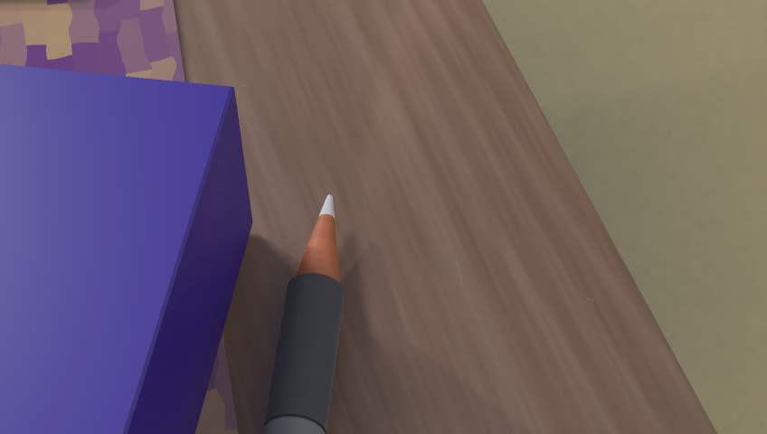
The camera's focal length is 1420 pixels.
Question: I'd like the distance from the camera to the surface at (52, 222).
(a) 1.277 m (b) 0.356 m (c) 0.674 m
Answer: b

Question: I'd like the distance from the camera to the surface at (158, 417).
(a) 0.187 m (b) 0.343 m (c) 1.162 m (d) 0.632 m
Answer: b

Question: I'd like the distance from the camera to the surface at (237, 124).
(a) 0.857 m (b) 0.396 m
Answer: b

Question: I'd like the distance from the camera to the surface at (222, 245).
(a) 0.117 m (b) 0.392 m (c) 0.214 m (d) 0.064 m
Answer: b

